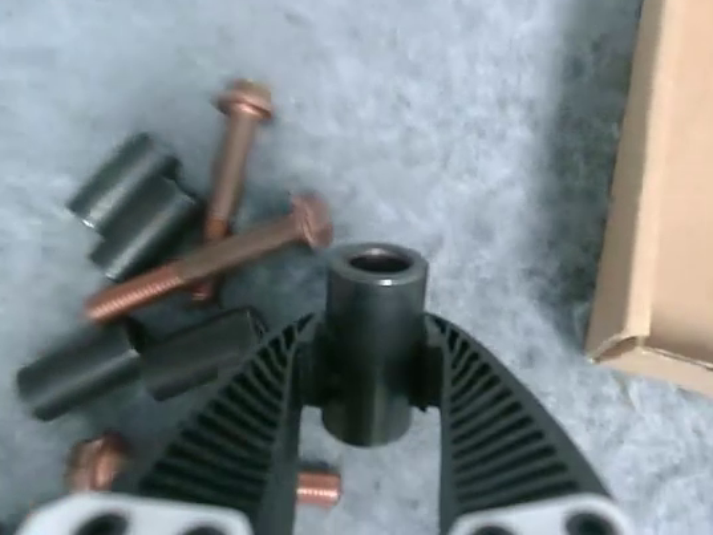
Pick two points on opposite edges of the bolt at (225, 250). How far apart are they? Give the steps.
Physical span ≈ 7.2 cm
Edges: (89, 297), (328, 215)
Span in the image = √((328 - 89)² + (297 - 215)²) = 253 px
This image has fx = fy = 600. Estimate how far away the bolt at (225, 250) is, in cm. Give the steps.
Depth = focal length × physical span / span in the image = 600 × 7.2 / 253 = 17.1 cm
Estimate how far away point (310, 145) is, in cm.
20.4
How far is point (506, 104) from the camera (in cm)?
20.6
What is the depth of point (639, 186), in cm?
15.3
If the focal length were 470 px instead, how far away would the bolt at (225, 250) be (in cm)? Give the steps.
Depth = focal length × physical span / span in the image = 470 × 7.2 / 253 = 13.4 cm
